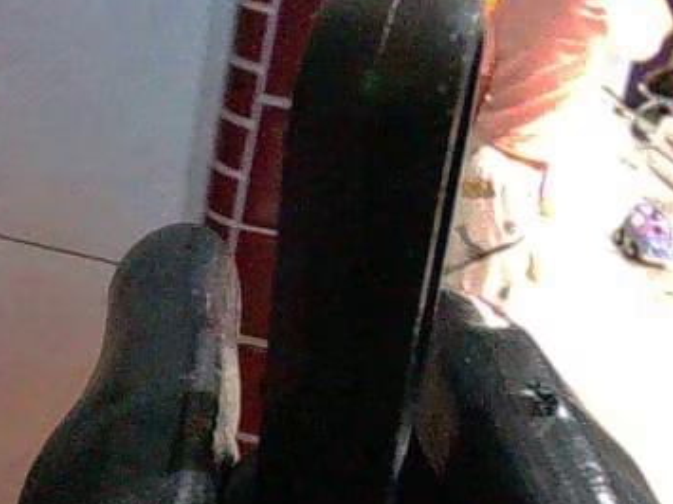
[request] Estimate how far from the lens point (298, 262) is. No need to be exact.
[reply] 6 cm
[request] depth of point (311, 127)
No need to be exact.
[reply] 6 cm
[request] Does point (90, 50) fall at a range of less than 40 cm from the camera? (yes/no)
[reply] Yes
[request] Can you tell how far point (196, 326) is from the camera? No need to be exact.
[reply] 7 cm
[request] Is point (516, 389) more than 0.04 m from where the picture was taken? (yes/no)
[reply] Yes
